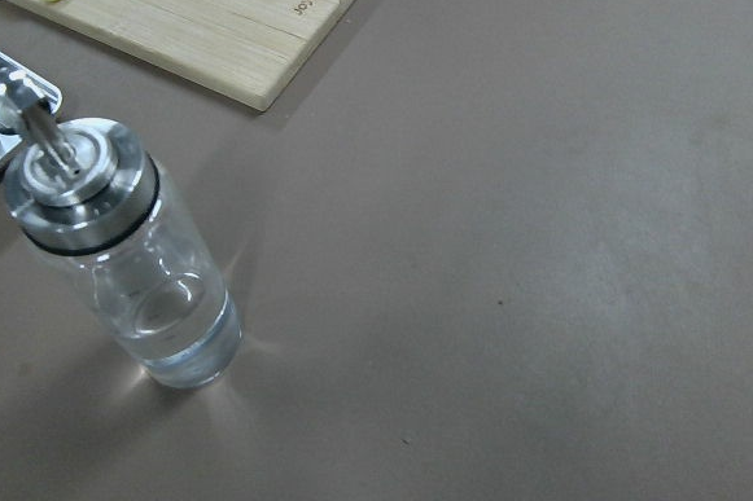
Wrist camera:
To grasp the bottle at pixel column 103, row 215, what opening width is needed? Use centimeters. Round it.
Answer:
5 centimeters.
